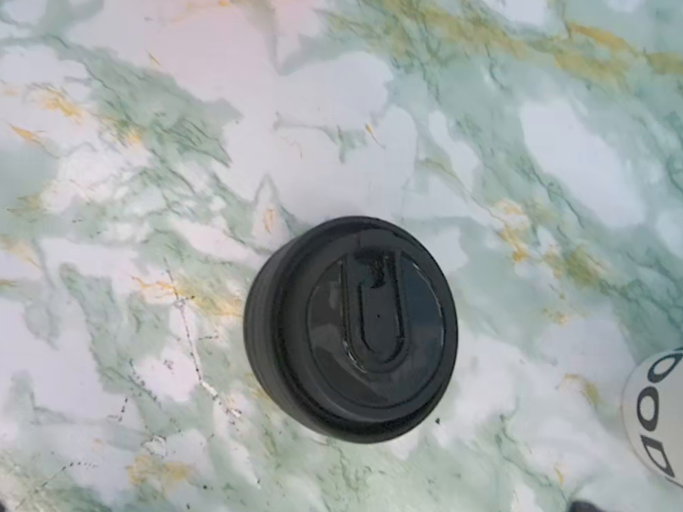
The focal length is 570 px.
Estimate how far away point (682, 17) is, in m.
0.330
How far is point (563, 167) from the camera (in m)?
0.313
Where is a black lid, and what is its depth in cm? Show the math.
Pixel: (347, 312)
Edges: (277, 253), (433, 408)
Apparent size = sqrt((433 - 277)^2 + (408 - 253)^2) = 220 px
Actual size ≈ 8.7 cm
Depth = focal length * actual size / apparent size = 570 * 8.7 / 220 = 22.5 cm
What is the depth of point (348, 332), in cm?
23.0
